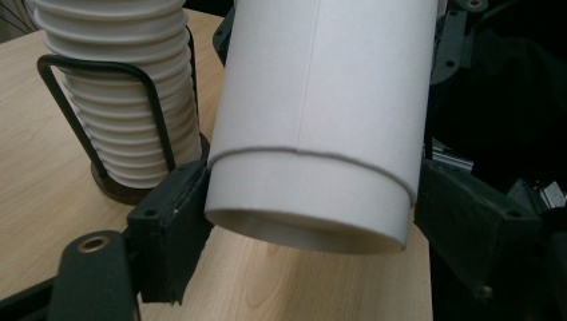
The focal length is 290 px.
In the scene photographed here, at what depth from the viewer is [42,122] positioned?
1.014 ft

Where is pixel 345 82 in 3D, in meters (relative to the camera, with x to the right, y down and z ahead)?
(0.013, -0.017, 0.061)

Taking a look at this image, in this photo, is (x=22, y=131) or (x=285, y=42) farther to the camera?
(x=22, y=131)

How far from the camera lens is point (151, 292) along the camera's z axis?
0.227 ft

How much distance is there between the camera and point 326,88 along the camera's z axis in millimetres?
61

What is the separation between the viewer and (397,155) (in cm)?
6.4

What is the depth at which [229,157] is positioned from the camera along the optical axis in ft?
0.23

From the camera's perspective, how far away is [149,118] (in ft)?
0.68

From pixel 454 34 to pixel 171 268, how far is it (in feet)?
0.42

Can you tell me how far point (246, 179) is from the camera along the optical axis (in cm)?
6.3

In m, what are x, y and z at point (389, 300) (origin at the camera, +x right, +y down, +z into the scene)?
(0.079, 0.105, 0.216)

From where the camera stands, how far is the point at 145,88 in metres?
0.19

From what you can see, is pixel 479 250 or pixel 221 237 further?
pixel 221 237

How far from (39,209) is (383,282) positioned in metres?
0.28

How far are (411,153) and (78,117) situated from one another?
233mm

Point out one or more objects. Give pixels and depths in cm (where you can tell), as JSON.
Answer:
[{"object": "cup", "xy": [314, 134], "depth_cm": 6.0}, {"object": "black wire holder", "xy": [143, 100]}]

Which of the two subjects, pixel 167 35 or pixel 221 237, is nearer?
pixel 167 35

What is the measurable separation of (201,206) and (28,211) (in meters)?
0.24
